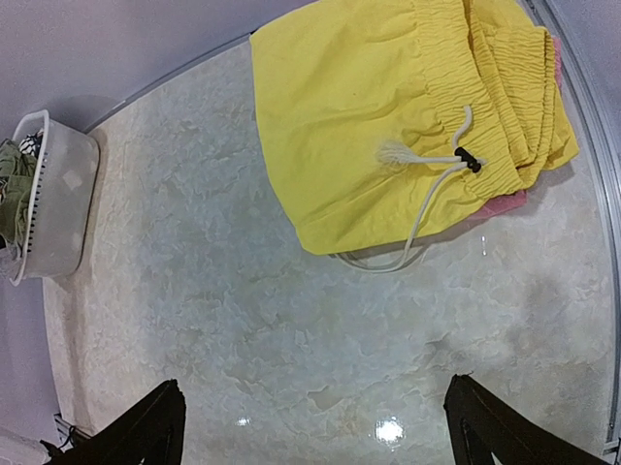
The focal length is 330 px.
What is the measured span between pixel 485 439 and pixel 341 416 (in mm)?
317

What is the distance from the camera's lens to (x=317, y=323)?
1.194ft

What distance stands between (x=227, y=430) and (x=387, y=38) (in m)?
0.514

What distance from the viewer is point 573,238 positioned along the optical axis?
0.264 metres

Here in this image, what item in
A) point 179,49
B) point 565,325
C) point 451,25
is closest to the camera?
point 451,25

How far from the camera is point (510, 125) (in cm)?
21.4

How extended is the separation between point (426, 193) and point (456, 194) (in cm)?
2.7

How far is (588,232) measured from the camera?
25.7cm

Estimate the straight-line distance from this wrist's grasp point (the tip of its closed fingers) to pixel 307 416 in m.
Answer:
0.314

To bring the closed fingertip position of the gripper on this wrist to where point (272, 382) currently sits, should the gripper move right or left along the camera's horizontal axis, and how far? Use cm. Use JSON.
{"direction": "left", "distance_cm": 5.1}

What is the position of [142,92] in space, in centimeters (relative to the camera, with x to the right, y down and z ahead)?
(-32.8, -26.8, 54.3)

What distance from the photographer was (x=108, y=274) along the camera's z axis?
0.530 meters

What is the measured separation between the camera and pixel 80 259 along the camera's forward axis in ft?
1.869

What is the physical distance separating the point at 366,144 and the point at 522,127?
13.3cm

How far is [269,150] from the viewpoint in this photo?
1.028 feet

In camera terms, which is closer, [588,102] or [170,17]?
[588,102]

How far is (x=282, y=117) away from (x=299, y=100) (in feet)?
0.076

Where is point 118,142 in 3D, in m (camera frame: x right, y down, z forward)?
(-0.376, -0.172, 0.554)

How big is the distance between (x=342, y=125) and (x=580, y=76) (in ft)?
1.033

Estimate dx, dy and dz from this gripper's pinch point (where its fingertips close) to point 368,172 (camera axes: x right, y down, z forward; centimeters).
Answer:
(4.5, -10.1, 17.5)

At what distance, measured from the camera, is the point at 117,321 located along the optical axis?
20.03 inches

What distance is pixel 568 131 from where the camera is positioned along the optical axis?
0.208m

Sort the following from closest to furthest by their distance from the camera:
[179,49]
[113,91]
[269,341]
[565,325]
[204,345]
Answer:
[565,325]
[269,341]
[204,345]
[179,49]
[113,91]

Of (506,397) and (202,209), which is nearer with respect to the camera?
(506,397)

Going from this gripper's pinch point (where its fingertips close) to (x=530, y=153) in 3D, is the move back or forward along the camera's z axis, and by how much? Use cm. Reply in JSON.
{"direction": "forward", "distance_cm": 11.4}

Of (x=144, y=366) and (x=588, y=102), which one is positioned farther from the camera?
(x=144, y=366)

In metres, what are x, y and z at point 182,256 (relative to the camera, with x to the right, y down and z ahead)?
(-0.186, 0.036, 0.452)
